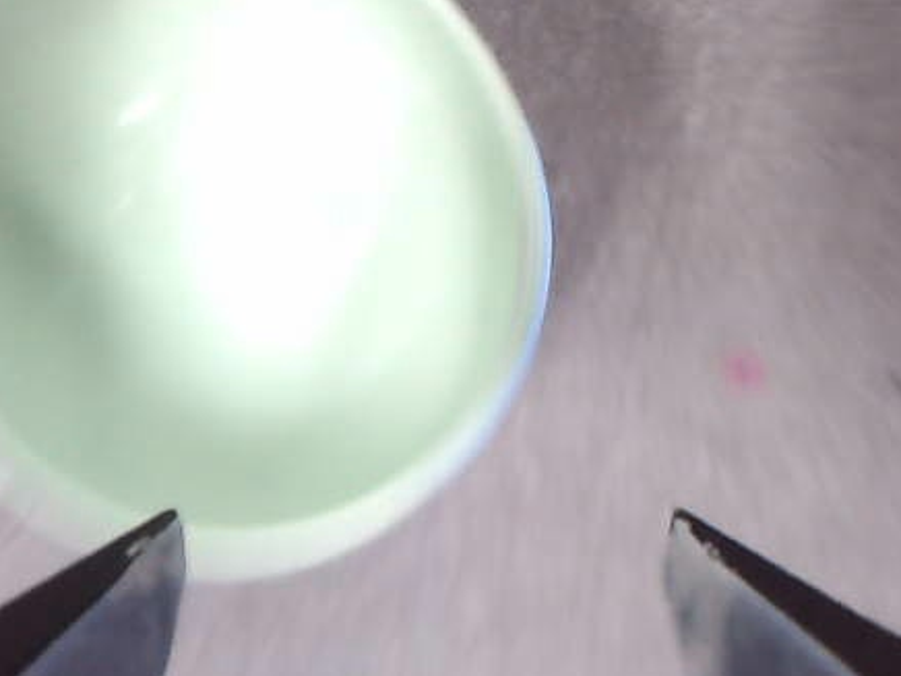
Measured against the claw, the green bowl at <211, 218> lies left.
Along the tool axis, the green bowl at <211, 218> sits beyond the tool tip by 0.14 m.
Aiming the end effector at the green bowl at <211, 218> requires, in the camera image, a move up.
